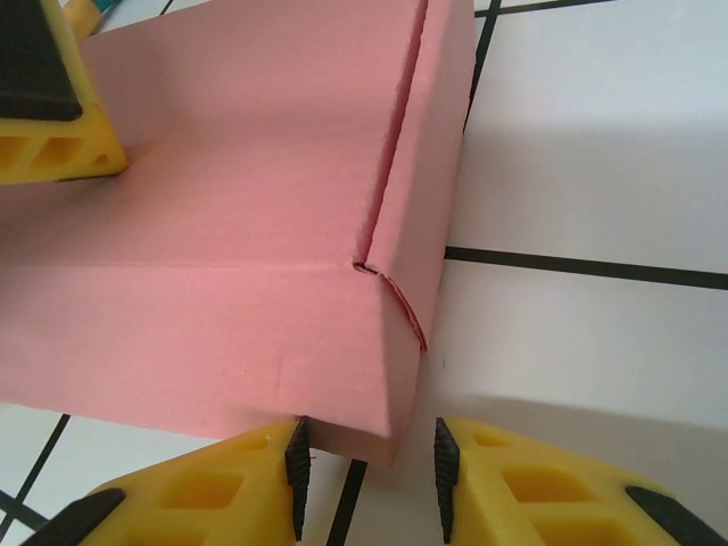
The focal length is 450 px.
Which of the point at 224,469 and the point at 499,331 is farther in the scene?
the point at 499,331

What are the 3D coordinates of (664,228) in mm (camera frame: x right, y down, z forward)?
(71, -12, 104)

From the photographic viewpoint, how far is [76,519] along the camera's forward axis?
0.188 feet

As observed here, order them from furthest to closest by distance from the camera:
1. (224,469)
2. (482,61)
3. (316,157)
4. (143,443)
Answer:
(482,61), (143,443), (316,157), (224,469)

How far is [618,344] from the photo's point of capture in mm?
96

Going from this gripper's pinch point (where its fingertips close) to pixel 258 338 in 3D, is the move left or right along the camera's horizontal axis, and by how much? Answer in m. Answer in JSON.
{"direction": "left", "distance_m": 0.023}

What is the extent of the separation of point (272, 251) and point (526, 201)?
0.240 ft

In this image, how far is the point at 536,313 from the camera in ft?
0.346

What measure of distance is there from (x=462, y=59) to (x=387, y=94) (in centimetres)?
4.7

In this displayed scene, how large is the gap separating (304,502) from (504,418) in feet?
0.150

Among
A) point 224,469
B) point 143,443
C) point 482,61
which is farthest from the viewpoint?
point 482,61

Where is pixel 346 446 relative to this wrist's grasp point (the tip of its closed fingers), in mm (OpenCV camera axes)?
(-6, 1, 0)

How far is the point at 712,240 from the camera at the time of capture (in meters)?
0.099

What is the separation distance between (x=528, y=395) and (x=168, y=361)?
8.1 cm

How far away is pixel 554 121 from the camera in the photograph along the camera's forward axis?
0.425 ft

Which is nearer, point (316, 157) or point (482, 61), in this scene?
point (316, 157)

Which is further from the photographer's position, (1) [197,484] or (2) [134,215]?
(2) [134,215]

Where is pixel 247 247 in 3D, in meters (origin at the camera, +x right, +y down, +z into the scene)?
(-0.022, -0.006, 0.084)

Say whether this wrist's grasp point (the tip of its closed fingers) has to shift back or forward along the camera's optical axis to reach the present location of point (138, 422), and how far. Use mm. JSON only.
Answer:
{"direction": "forward", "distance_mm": 29}

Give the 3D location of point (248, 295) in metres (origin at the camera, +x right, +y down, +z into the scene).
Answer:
(-0.021, 0.003, 0.084)

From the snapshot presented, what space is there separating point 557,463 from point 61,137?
10.7 cm

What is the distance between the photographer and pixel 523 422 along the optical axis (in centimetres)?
9.6

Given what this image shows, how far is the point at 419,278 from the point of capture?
0.095m

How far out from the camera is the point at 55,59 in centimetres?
8.4

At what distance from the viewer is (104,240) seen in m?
0.101

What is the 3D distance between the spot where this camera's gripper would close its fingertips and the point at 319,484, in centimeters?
2.2

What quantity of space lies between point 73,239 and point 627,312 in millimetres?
128
